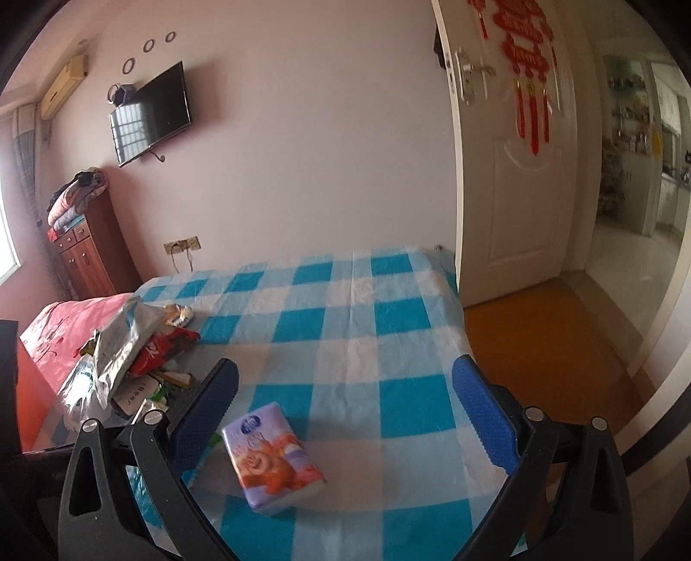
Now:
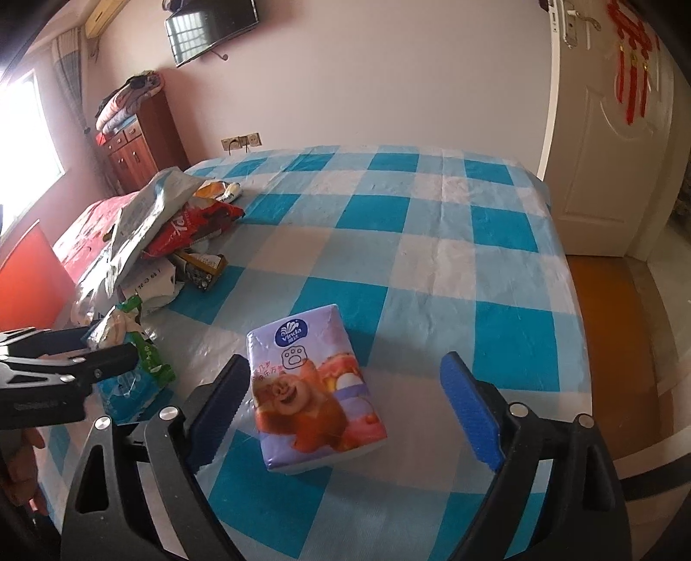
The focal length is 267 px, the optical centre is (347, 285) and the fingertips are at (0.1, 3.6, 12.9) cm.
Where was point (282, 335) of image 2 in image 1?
[245, 427]
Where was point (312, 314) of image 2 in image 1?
[262, 411]
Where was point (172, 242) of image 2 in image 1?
[149, 364]
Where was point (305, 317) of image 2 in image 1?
[258, 413]
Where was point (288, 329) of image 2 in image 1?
[248, 423]
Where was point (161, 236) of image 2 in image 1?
[139, 359]
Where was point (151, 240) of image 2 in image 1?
[132, 363]
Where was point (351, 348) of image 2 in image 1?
[291, 429]
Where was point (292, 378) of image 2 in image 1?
[257, 452]
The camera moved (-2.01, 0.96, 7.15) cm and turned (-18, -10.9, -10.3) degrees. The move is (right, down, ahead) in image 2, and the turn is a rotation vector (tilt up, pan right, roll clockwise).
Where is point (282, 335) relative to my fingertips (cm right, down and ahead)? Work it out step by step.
Same point in image 1: (245, 427)
Lens distortion: too large to triangulate
Estimated depth ≈ 12.6 cm
Right of the camera ≈ -3.2 cm
Down from the camera ≈ 2.5 cm
Offset = (right, down, depth) - fingertips = (-3.2, 2.5, 12.6) - (0.1, 3.6, 12.9) = (-3.3, -1.1, -0.3) cm
Would the fingertips close on that exact spot? maybe
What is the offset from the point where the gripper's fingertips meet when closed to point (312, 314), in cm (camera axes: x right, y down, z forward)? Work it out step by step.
Same point in image 1: (262, 411)
Lens distortion: too large to triangulate
Estimated depth ≈ 13.2 cm
Right of the camera = (x - centre x) × depth / focal length = (312 - 347) × 13.2 / 267 = -1.7 cm
Down from the camera = (y - centre y) × depth / focal length = (314 - 285) × 13.2 / 267 = 1.4 cm
Offset = (right, down, depth) - fingertips = (-1.7, 1.4, 13.2) - (0.1, 3.6, 12.9) = (-1.8, -2.2, 0.3) cm
Would the fingertips close on that exact spot? no
